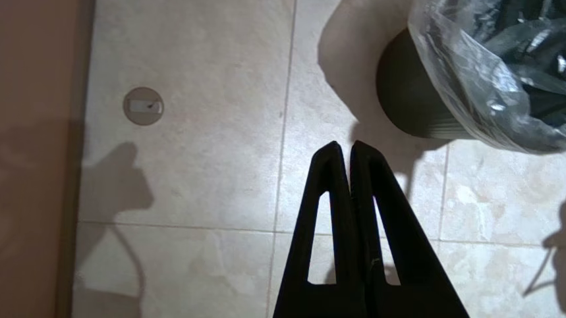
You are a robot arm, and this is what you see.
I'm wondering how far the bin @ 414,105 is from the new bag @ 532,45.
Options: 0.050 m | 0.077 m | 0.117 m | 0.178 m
0.178 m
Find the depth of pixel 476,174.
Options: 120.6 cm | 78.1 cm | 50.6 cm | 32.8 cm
78.1 cm
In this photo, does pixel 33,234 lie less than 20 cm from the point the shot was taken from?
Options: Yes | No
No
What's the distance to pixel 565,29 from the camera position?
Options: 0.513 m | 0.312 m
0.513 m
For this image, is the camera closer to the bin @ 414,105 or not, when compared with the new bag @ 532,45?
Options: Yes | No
No
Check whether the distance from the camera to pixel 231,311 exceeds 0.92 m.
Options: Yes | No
No
